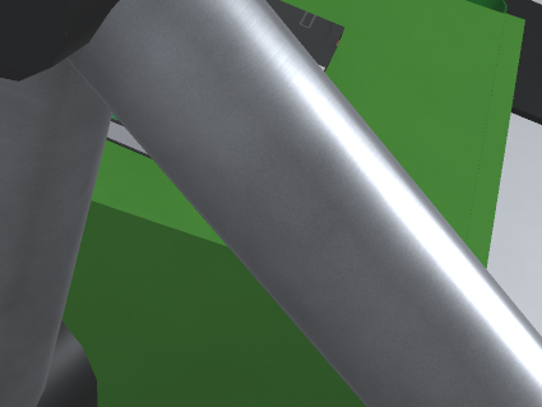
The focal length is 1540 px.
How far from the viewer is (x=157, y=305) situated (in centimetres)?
92.0

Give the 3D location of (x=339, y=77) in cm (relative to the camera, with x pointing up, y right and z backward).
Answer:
(8.2, 4.5, -100.0)

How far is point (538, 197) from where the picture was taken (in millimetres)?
2388

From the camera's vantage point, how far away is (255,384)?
951 millimetres

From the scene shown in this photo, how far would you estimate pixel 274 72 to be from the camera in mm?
590

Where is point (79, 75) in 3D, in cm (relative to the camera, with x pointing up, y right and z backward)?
(5.2, -7.7, -62.1)

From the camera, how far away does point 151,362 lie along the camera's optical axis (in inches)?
37.71

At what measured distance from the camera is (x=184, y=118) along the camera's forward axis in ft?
1.92

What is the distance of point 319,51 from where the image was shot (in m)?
0.99

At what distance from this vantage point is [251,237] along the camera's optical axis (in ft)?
1.98

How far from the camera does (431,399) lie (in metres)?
0.61
